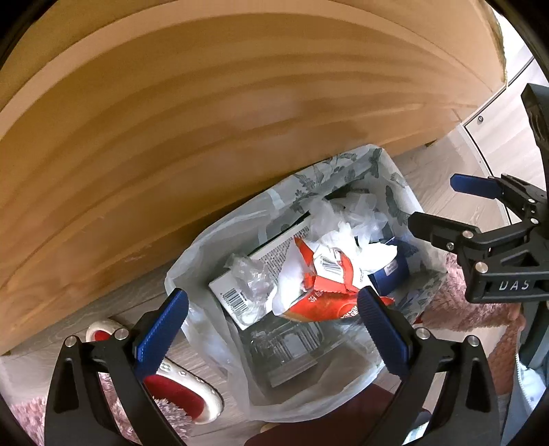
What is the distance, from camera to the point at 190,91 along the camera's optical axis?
61 millimetres

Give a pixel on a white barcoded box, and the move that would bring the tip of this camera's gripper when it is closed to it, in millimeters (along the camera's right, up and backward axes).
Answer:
[240, 292], offset (-37, -37, -106)

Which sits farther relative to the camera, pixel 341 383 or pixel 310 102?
pixel 341 383

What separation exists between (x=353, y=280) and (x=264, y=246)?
119 millimetres

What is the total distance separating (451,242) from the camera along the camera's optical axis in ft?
0.289

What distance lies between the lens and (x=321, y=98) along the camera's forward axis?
0.100 m

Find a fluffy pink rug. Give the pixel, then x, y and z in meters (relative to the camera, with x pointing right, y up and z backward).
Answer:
(446, 301), at (0.229, -0.093, -0.194)

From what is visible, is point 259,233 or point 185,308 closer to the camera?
point 185,308

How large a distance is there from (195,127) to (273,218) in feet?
0.444

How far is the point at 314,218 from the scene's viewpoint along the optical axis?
0.244m

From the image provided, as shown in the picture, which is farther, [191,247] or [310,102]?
[191,247]

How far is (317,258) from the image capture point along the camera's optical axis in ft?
0.593

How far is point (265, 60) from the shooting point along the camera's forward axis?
2.45 inches

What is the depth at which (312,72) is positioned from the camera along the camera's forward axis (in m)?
0.078

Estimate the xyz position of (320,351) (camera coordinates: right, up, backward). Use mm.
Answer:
(56, -140, -211)

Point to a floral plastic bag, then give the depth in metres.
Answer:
[308, 178], 0.188 metres

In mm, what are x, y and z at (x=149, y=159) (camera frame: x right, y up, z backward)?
(-56, 33, -81)

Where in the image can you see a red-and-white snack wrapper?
(326, 274)

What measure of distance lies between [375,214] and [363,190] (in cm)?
3.5

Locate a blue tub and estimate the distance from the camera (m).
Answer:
(391, 271), 0.227 m

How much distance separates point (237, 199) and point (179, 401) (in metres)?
0.308

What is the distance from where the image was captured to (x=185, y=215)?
15.6cm
